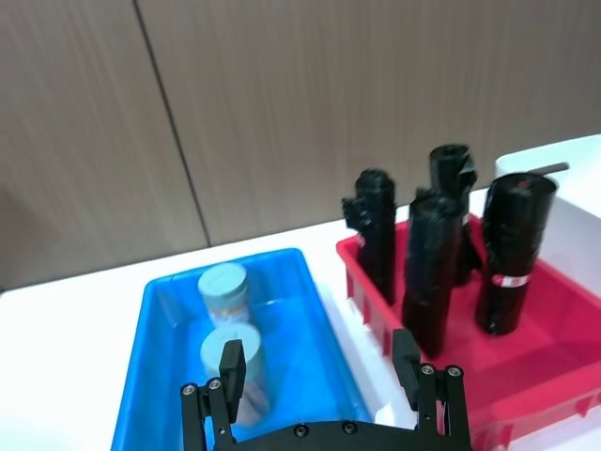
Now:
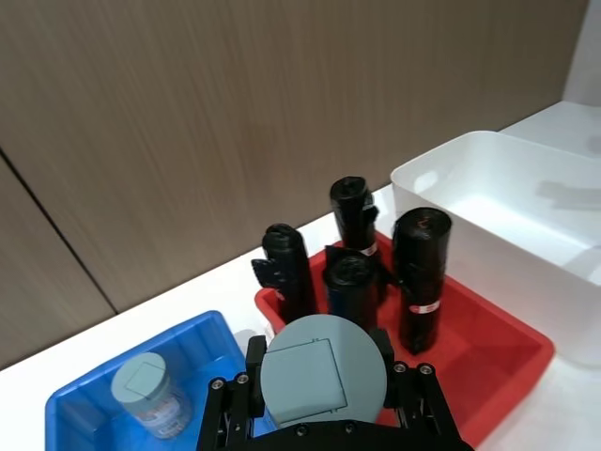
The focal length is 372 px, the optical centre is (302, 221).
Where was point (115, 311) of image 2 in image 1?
[209, 244]
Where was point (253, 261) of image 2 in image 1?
[342, 200]
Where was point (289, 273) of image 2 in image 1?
[375, 215]
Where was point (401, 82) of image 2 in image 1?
[525, 78]
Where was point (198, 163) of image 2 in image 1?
[308, 122]
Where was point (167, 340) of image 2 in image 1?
[250, 262]
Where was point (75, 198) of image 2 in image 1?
[201, 131]
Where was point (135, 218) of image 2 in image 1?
[244, 161]
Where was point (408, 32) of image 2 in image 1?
[543, 25]
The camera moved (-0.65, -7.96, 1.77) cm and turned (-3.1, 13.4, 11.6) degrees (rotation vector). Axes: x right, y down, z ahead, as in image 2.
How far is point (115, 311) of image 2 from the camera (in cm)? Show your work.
In image 1: (209, 244)
Lens distortion: small
With the camera's turn undone = (209, 244) rotated by (3.1, -13.4, -11.6) degrees = (115, 254)
Shift in y = 254 − 311 = -57 px
Pixels from centre = 254 − 221 = 33 px
Depth = (focal length × move down − pixels from centre × move ahead) / shift = (372 × (-7.96) − 33 × 1.77) / (-57) = (-2961.12 − 58.41) / (-57) = -3019.53 / (-57) = 53.0 cm
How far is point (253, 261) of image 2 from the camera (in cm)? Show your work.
In image 1: (342, 200)
Lens distortion: small
With the camera's turn undone = (342, 200) rotated by (3.1, -13.4, -11.6) degrees = (248, 181)
Shift in y = 181 − 261 = -80 px
Pixels from centre = 181 − 221 = -40 px
Depth = (focal length × move down − pixels from centre × move ahead) / shift = (372 × (-7.96) − (-40) × 1.77) / (-80) = (-2961.12 − (-70.8)) / (-80) = -2890.32 / (-80) = 36.1 cm
